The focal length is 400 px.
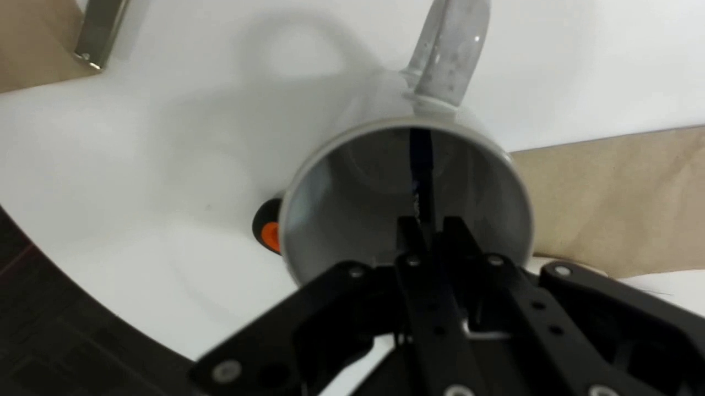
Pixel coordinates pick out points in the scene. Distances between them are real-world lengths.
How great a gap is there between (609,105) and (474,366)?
229mm

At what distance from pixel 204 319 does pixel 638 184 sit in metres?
0.328

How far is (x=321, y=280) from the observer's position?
0.115 m

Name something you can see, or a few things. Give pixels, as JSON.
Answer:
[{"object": "dark pen", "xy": [423, 157]}]

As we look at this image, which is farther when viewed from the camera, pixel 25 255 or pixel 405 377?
pixel 25 255

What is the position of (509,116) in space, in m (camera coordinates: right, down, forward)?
(0.094, -0.051, 0.247)

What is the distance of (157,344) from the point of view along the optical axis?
134.0cm

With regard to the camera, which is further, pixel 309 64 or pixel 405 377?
pixel 309 64

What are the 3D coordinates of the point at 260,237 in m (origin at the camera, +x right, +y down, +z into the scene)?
(-0.059, 0.023, 0.248)

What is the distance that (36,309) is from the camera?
1277mm

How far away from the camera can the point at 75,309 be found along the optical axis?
1276 millimetres

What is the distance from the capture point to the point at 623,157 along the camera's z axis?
10.14 inches

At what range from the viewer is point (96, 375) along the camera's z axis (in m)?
1.418

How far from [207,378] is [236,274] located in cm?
23.0

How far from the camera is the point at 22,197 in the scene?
0.905 feet

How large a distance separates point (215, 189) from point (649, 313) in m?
0.241

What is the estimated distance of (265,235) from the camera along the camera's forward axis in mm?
242

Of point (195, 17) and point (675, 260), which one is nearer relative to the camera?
point (195, 17)
